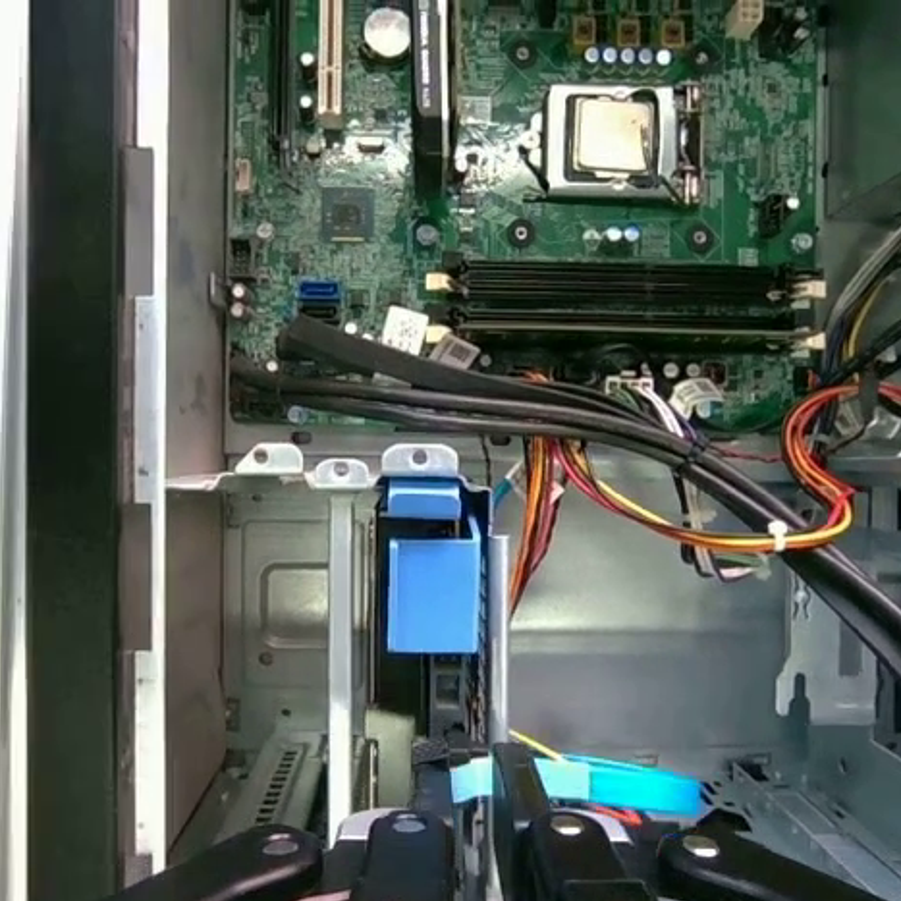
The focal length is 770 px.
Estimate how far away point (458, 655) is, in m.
0.18
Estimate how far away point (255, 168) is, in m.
0.32
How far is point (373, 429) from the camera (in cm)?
32.6
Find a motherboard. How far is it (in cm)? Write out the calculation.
Location: (562, 188)
Endpoints: (230, 215), (817, 215)
Size in the image = 817 − 230 = 587 px
Actual size ≈ 24.8 cm
Distance = focal length × actual size / size in the image = 770 × 24.8 / 587 = 32.5 cm
